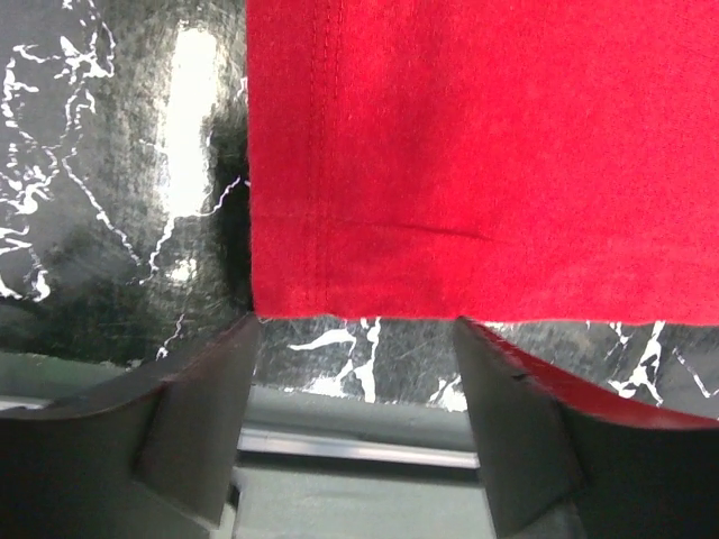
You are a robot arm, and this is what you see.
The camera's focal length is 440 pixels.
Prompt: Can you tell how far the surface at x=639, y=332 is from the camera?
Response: roughly 17.5 cm

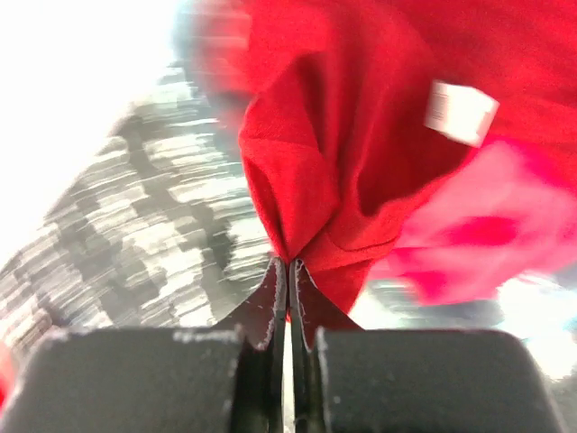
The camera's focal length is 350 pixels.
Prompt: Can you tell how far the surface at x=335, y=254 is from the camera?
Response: roughly 18.2 cm

